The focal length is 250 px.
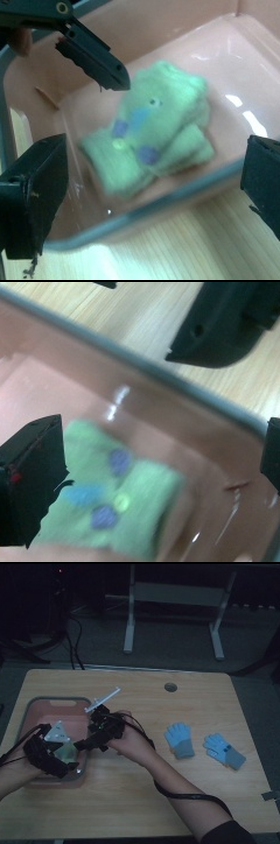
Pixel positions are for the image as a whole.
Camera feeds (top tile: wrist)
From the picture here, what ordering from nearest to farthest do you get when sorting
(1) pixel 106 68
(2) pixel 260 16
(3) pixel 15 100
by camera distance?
(1) pixel 106 68
(3) pixel 15 100
(2) pixel 260 16

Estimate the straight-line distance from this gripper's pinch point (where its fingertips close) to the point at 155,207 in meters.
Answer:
0.036

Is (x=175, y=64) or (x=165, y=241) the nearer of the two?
(x=165, y=241)

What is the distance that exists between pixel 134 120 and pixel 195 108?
0.157 feet

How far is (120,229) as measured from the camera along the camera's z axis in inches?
5.26

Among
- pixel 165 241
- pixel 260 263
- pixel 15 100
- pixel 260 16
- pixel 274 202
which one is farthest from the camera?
pixel 260 16

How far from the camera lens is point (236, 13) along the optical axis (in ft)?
0.912

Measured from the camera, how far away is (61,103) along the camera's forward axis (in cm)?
28.8

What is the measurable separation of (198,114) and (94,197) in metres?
0.118

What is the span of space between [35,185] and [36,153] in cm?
1.5

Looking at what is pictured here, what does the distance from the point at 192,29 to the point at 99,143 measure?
0.573ft

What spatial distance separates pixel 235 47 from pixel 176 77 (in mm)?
104

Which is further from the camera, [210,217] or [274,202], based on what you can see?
[210,217]

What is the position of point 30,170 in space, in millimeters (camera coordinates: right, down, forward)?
(-30, 9, 69)

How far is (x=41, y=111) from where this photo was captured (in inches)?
10.19

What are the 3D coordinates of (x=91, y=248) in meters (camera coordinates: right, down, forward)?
(-0.042, 0.093, 0.217)

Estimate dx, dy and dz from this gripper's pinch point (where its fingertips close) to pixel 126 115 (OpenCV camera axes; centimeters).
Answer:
(-1.6, -2.6, 9.6)

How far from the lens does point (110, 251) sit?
21.2 centimetres

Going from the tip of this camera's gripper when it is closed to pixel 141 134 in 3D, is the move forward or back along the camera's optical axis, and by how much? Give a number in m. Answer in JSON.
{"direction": "forward", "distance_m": 0.085}

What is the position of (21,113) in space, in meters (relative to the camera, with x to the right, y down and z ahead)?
(-0.108, -0.024, 0.227)

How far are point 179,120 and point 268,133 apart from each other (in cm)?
8.6

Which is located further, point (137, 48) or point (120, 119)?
point (137, 48)

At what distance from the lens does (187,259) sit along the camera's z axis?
0.197 m

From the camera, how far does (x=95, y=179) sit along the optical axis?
0.781 ft

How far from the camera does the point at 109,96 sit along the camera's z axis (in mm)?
277

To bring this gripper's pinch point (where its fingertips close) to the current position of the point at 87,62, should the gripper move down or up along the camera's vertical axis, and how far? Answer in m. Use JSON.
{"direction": "up", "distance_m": 0.046}

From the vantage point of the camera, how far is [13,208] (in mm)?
64
